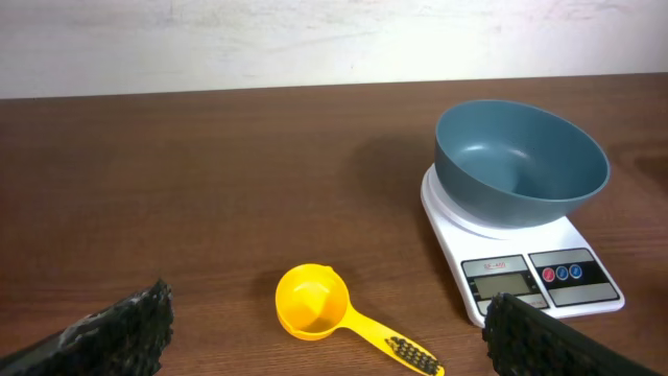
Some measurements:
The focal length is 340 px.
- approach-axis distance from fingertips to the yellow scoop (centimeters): 16.3
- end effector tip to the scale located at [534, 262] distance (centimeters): 32.1
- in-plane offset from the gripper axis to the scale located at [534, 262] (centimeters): right by 20.3, then down by 14.5
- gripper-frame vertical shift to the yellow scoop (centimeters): down by 17.0
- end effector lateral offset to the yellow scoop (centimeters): left by 1.6
